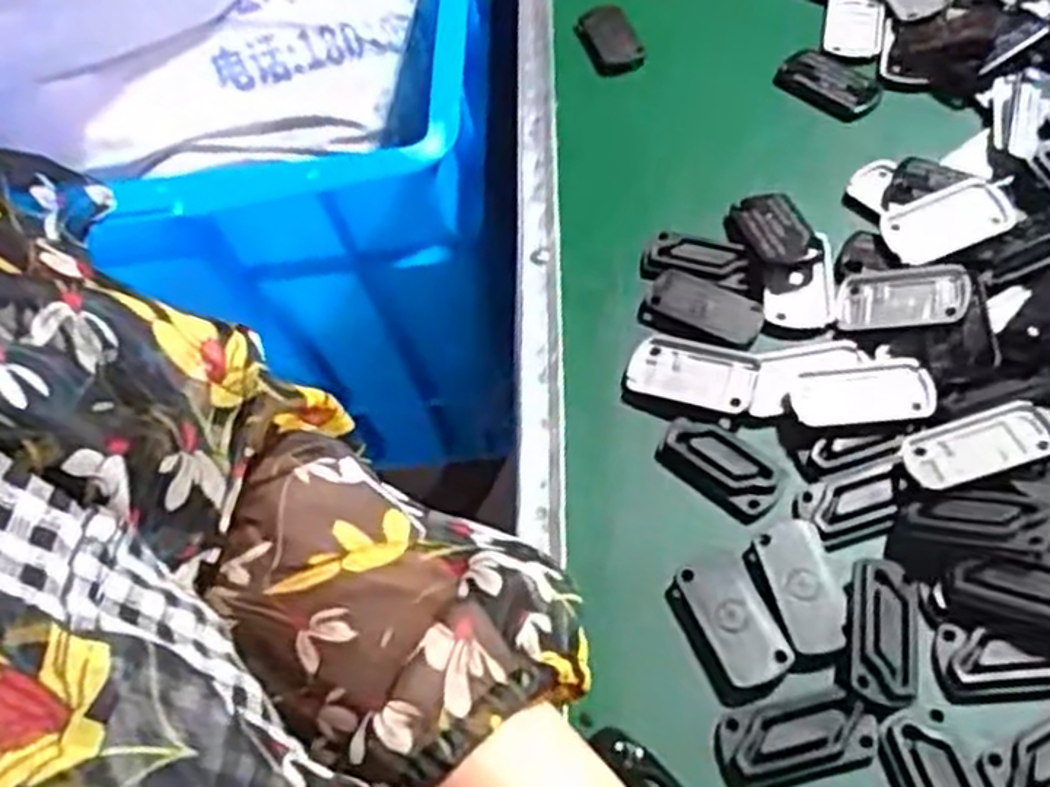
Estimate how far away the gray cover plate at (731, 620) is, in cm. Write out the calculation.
Endpoints: (695, 562), (767, 693)
Real size ≈ 5.0 cm
Size in the image = √((767 - 695)² + (693 - 562)²) = 149 px
Focal length ≈ 1010 px
Distance from the camera = focal length · real size / size in the image = 1010 · 5.0 / 149 = 33.9 cm
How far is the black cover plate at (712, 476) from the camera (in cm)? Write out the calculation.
Endpoints: (668, 429), (774, 505)
Real size ≈ 4.9 cm
Size in the image = √((774 - 668)² + (505 - 429)²) = 130 px
Distance from the camera = focal length · real size / size in the image = 1010 · 4.9 / 130 = 38.1 cm
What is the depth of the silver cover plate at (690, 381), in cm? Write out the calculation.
Endpoints: (628, 360), (754, 389)
Real size ≈ 5.1 cm
Size in the image = √((754 - 628)² + (389 - 360)²) = 129 px
Distance from the camera = focal length · real size / size in the image = 1010 · 5.1 / 129 = 39.9 cm
